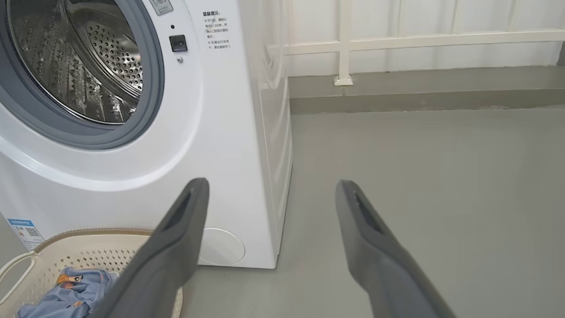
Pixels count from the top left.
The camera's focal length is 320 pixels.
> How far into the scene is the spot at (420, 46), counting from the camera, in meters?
1.213 m
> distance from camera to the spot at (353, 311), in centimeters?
57.4 cm
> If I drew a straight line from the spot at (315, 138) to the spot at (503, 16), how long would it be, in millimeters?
804 mm
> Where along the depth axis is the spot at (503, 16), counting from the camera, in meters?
1.140 m
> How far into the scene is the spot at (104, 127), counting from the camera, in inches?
21.0 in
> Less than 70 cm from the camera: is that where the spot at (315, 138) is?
no
